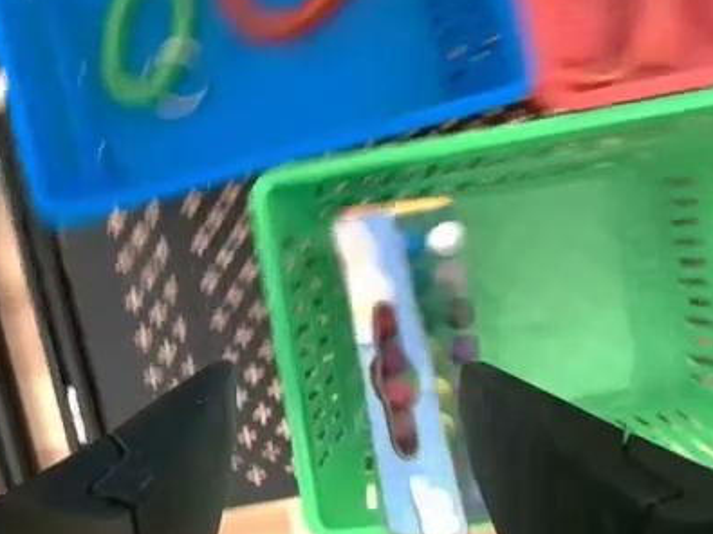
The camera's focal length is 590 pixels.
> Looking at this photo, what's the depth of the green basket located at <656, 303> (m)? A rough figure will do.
Roughly 0.23 meters from the viewpoint.
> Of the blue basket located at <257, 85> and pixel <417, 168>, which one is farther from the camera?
The blue basket located at <257, 85> is further away.
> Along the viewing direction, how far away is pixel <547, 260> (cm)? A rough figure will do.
About 23 centimeters from the camera.
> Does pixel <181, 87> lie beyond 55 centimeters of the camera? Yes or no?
no
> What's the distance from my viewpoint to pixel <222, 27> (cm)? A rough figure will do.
The depth is 22 centimeters.
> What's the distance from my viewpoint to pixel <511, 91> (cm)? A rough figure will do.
It's roughly 17 centimeters from the lens.
